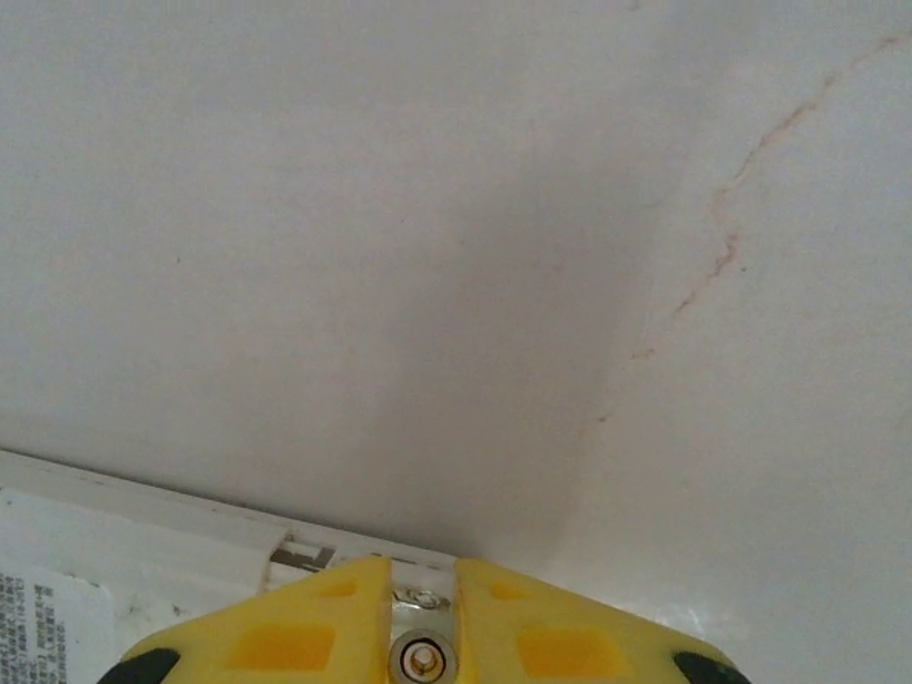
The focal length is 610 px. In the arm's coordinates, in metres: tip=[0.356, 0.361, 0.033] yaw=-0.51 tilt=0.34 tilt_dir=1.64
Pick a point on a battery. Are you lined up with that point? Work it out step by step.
Battery: at (422, 664)
Spot straight below the gripper: (433, 560)
Error right in the image ≈ 0.001 m
Error up in the image ≈ -0.008 m
Image right, in the arm's axes = (cos(yaw), sin(yaw)) = (cos(-0.51), sin(-0.51)) = (0.873, -0.488)
Image up, in the arm's axes = (-sin(yaw), cos(yaw)) = (0.488, 0.873)
Move = error right · image right + error up · image up = 0.001 · (0.873, -0.488) + (-0.008) · (0.488, 0.873) = (-0.003, -0.007) m
New position = tip + move = (0.356, 0.361) + (-0.003, -0.007) = (0.353, 0.354) m
Length of the move = √((-0.003)² + (-0.007)²) = 0.008 m
Lined up (within 0.02 m)? 0.008 < 0.02, so yes
